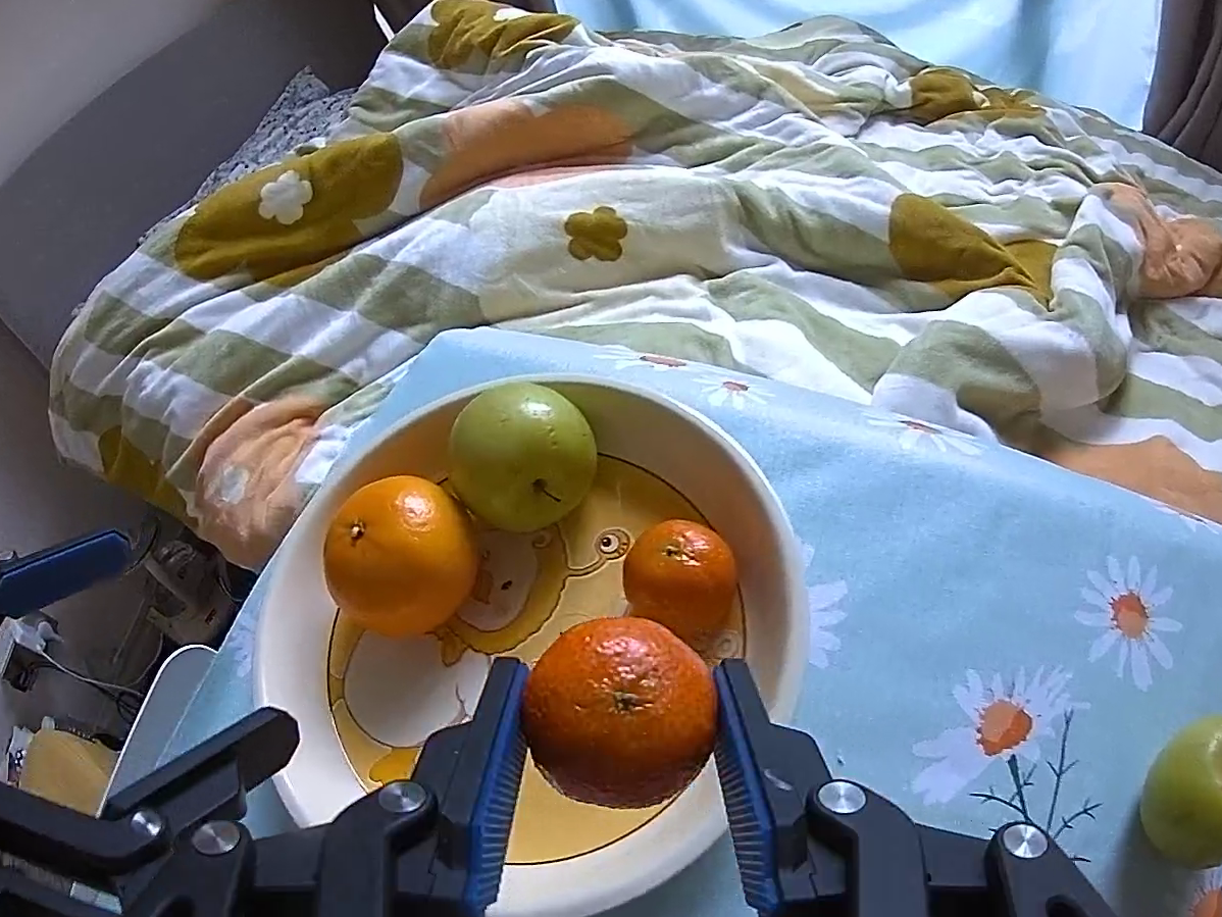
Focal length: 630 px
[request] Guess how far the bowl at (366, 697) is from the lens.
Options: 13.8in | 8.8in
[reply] 8.8in
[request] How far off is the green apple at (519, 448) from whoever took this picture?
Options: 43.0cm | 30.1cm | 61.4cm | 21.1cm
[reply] 21.1cm
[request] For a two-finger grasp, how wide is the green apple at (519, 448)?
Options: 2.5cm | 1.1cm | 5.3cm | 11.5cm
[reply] 5.3cm
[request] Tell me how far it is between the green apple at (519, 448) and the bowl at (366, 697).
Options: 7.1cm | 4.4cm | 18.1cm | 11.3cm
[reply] 11.3cm
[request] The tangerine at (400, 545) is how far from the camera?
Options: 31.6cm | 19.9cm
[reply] 19.9cm
